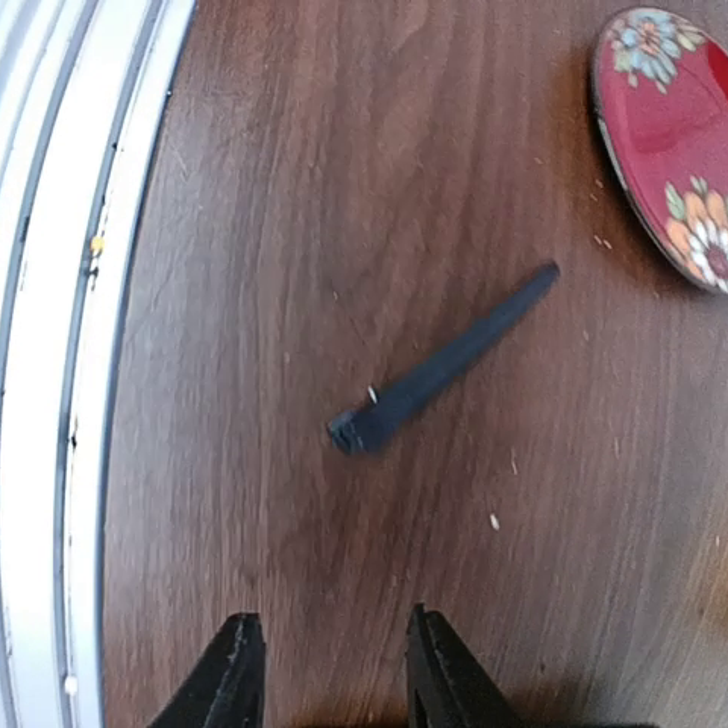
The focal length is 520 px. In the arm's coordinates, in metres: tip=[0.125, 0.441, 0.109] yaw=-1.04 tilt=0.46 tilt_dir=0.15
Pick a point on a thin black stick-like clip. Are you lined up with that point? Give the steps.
Thin black stick-like clip: at (361, 431)
Where the gripper would land: (288, 511)
Gap right in the picture ≈ 0.026 m
Gap up in the picture ≈ 0.031 m
Picture right, in the arm's axes = (cos(yaw), sin(yaw)) = (cos(-1.04), sin(-1.04)) = (0.506, -0.862)
Picture up, in the arm's axes = (-sin(yaw), cos(yaw)) = (0.862, 0.506)
Move = gap right · picture right + gap up · picture up = 0.026 · (0.506, -0.862) + 0.031 · (0.862, 0.506) = (0.040, -0.007) m
New position = tip + move = (0.125, 0.441) + (0.040, -0.007) = (0.165, 0.434) m
Distance to move = √(0.040² + (-0.007)²) = 0.041 m
Lined up (within 0.02 m)? 0.041 ≥ 0.02, so no
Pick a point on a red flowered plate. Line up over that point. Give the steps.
Red flowered plate: at (692, 144)
Where the gripper would land: (288, 511)
Gap right in the picture ≈ 0.211 m
Gap up in the picture ≈ 0.166 m
Picture right, in the arm's axes = (cos(yaw), sin(yaw)) = (cos(-1.04), sin(-1.04)) = (0.506, -0.862)
Picture up, in the arm's axes = (-sin(yaw), cos(yaw)) = (0.862, 0.506)
Move = gap right · picture right + gap up · picture up = 0.211 · (0.506, -0.862) + 0.166 · (0.862, 0.506) = (0.250, -0.098) m
New position = tip + move = (0.125, 0.441) + (0.250, -0.098) = (0.375, 0.343) m
Distance to move = √(0.250² + (-0.098)²) = 0.269 m
Lined up already (within 0.02 m)? 0.269 ≥ 0.02, so no
